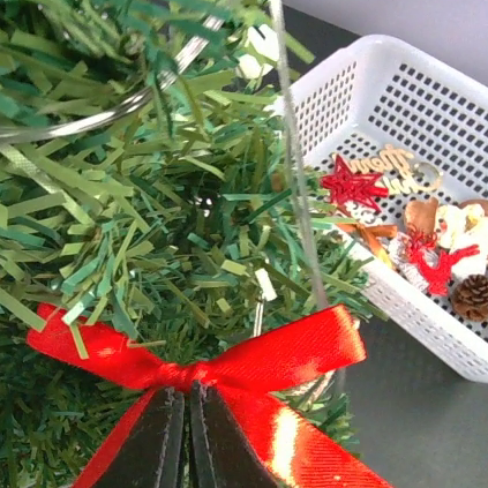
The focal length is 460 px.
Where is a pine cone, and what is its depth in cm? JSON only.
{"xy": [473, 299], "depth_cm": 42.7}
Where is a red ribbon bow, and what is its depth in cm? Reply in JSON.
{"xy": [278, 360], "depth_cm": 9.4}
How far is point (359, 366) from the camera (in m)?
0.432
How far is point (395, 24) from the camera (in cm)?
69.8
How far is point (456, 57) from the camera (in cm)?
68.2
